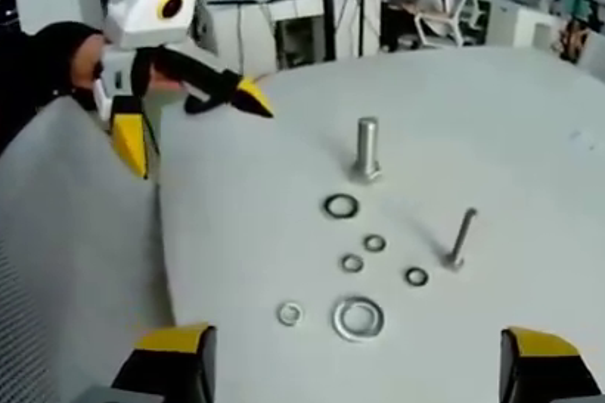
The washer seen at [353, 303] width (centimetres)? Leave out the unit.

3.7

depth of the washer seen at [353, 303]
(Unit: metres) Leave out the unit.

0.219

